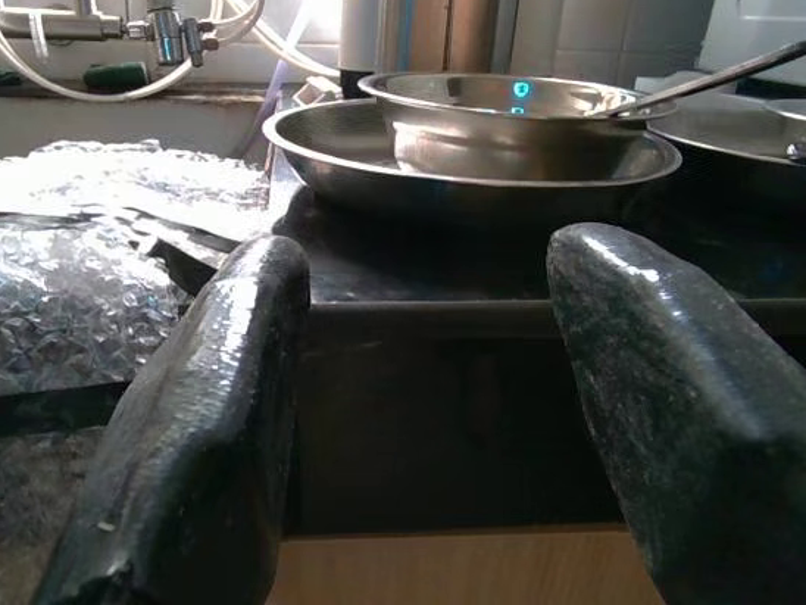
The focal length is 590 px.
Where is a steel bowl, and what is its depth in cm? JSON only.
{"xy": [506, 127], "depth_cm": 23.4}
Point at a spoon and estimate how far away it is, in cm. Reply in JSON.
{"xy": [715, 78], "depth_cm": 22.3}
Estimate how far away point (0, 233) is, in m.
0.184
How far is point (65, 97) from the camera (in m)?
0.621
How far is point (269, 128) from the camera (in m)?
0.287
